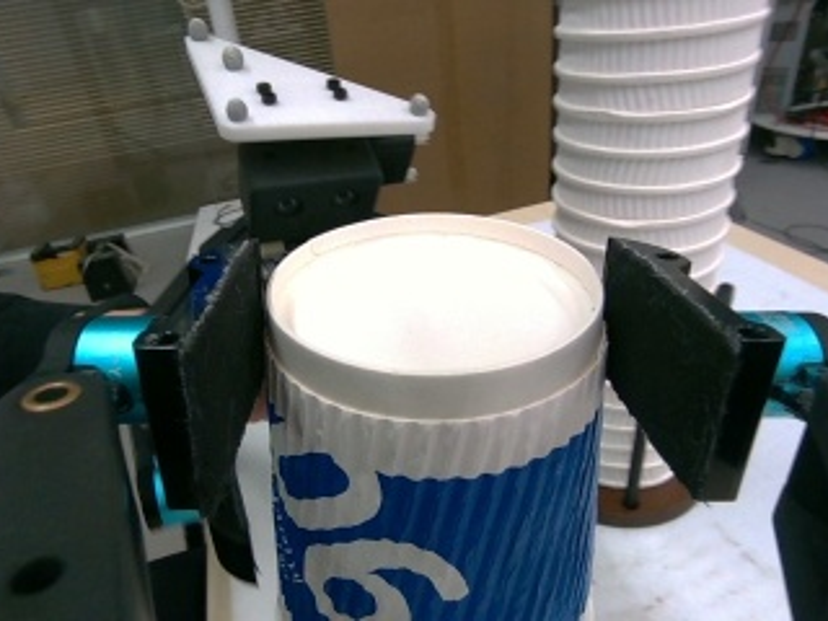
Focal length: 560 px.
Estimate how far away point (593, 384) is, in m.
0.089
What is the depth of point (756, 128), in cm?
261.6
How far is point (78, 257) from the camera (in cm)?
213.9
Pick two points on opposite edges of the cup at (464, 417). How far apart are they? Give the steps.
True span ≈ 5.2 cm
Edges: (272, 417), (596, 417)
Span in pixels = 596 - 272 = 324 px
